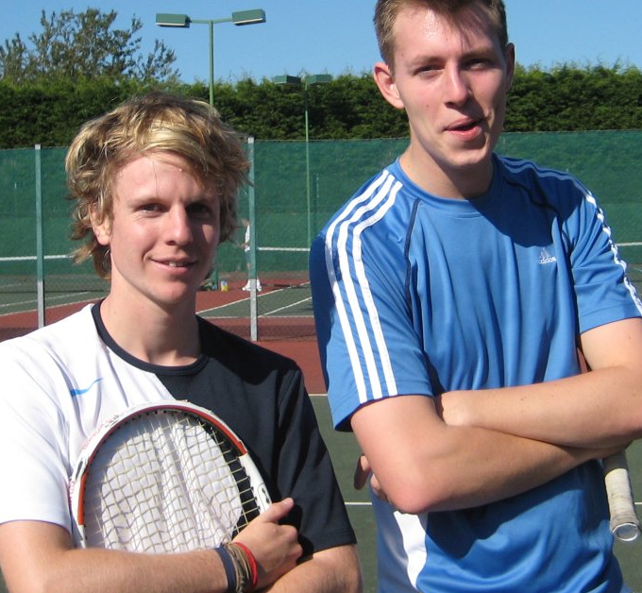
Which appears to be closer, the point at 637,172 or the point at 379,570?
the point at 379,570

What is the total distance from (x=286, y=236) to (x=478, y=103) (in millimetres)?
13482

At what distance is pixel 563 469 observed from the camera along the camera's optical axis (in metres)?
1.89

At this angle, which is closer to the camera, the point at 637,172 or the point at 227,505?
the point at 227,505

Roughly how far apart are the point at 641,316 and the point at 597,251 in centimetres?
16

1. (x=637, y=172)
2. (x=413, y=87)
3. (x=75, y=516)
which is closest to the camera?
(x=75, y=516)

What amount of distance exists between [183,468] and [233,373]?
0.68 feet

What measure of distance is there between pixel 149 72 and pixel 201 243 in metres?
46.6

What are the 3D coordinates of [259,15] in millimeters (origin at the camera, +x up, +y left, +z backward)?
(4788, 1054, -17675)

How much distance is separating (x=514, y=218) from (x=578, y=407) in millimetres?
381

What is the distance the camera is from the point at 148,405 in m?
1.74

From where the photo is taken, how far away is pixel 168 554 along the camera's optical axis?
164 cm

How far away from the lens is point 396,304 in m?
1.91

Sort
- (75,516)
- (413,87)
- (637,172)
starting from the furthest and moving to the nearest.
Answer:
(637,172)
(413,87)
(75,516)

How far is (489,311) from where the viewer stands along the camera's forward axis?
1.90 m

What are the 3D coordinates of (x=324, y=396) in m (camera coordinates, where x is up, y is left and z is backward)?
(-0.87, -0.03, -9.10)

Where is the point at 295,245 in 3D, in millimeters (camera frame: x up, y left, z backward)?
(758, 374, -15584)

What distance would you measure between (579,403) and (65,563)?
0.94m

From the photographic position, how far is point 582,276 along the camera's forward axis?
6.68 feet

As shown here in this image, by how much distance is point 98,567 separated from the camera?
5.21 feet

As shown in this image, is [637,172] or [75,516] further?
[637,172]

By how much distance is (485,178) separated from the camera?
6.50 feet

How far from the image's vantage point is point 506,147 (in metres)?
13.9
